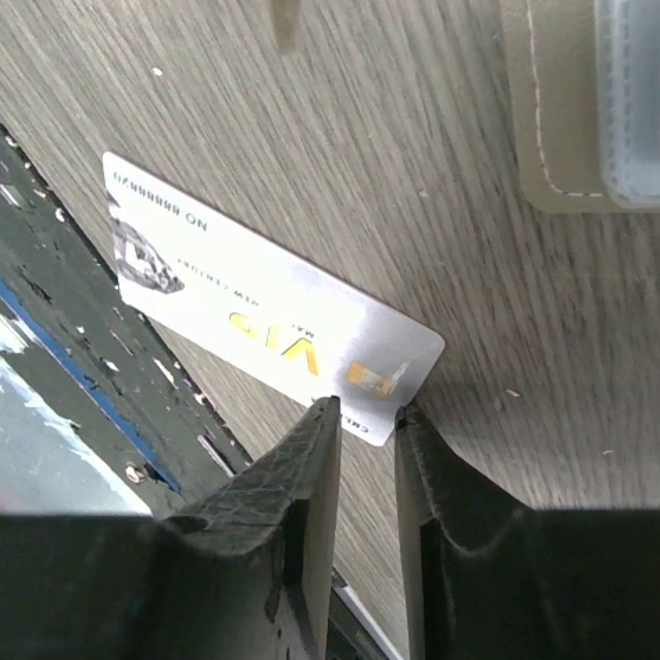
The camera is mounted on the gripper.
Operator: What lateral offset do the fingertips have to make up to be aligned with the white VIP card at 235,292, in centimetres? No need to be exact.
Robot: left: 3
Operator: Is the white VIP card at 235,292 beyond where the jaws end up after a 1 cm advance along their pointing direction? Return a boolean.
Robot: true
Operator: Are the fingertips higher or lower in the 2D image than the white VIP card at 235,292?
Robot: lower
